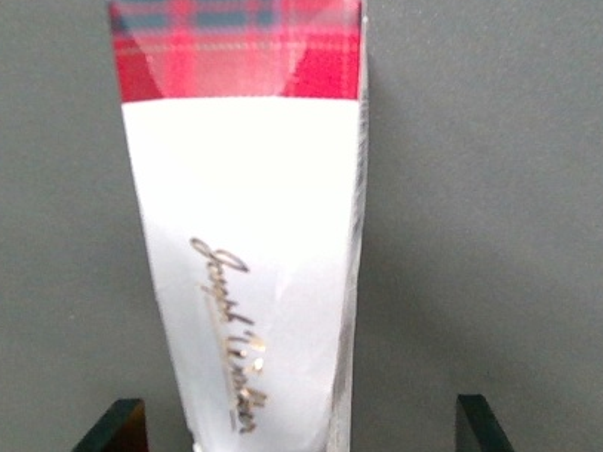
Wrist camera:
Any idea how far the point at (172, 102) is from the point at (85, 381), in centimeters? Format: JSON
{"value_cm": 17.2}

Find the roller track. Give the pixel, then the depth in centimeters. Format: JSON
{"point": null, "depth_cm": null}

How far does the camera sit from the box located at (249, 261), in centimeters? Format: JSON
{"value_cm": 8.7}

